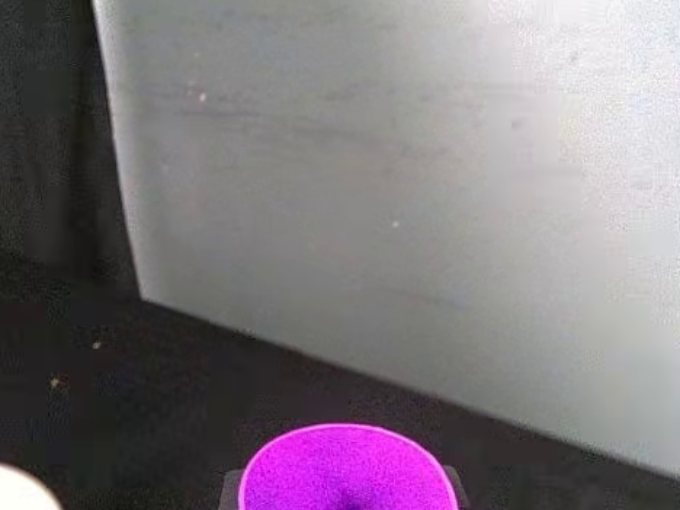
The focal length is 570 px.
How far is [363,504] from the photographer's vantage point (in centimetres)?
16.0

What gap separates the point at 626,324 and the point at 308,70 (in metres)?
0.487

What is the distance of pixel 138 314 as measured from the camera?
21.12 inches

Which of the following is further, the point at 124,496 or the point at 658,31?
the point at 658,31

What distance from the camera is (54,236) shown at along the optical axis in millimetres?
890

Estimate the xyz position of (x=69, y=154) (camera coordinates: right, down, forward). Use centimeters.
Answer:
(-42.0, -15.5, 86.4)

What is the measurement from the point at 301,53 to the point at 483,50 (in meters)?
0.233

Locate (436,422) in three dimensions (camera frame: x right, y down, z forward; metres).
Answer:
(0.069, 0.120, 0.410)

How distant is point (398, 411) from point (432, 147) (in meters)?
0.377

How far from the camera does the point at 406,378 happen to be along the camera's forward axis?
31.66 inches

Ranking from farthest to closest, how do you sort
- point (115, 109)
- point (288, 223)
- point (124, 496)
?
point (115, 109), point (288, 223), point (124, 496)

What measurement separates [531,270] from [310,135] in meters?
0.330

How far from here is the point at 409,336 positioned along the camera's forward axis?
78.4 centimetres

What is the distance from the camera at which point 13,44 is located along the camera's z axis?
80.9 centimetres

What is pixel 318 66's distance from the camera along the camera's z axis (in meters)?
0.741

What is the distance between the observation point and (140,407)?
40.3cm

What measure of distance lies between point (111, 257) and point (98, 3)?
0.400 meters

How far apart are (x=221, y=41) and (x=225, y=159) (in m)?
0.164

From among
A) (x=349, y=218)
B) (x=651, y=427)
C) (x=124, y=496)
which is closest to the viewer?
(x=124, y=496)

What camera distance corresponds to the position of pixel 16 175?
86.1 cm

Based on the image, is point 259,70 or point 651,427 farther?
point 259,70

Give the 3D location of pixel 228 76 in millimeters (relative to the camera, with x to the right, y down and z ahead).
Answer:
(-158, -253, 812)

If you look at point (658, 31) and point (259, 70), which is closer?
point (658, 31)
